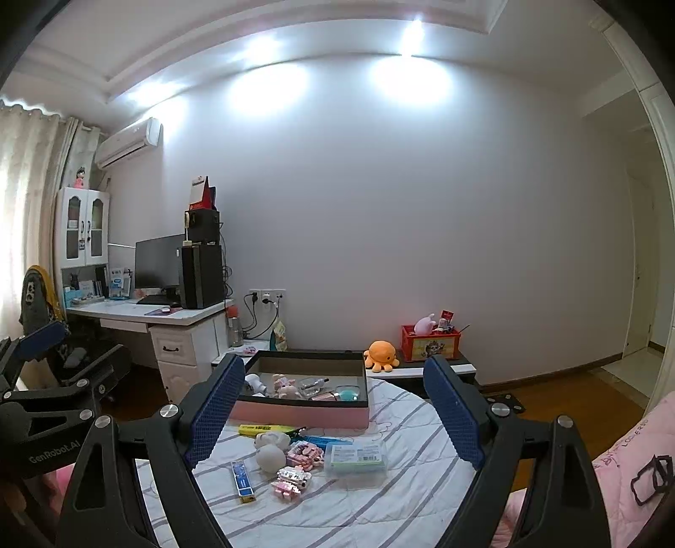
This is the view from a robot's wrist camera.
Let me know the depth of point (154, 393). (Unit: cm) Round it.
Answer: The camera is 156 centimeters from point (154, 393).
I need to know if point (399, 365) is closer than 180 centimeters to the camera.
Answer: yes
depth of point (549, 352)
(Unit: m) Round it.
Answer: 1.50 meters.
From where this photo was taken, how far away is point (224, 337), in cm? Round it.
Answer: It's roughly 149 centimeters from the lens.
